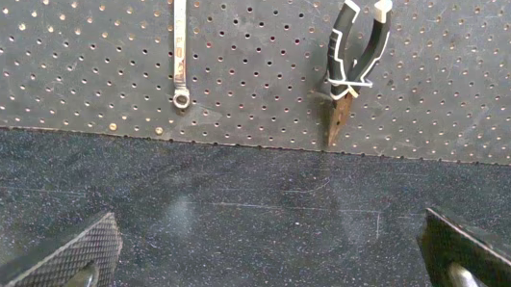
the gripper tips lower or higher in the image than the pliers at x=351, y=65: lower
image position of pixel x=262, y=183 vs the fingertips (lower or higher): higher
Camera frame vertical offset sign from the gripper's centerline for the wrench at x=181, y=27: up
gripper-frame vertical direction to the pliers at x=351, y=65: down
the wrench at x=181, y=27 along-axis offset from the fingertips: 23.9 centimeters
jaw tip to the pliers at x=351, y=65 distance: 25.9 centimeters
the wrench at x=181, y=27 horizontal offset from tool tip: 9.6 centimeters left
